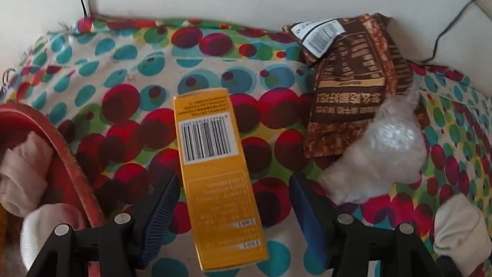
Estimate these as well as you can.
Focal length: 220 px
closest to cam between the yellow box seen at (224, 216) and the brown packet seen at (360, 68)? yellow box
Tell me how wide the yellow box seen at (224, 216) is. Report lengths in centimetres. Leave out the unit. 2.9
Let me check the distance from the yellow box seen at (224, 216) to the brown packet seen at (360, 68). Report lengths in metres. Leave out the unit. 0.124
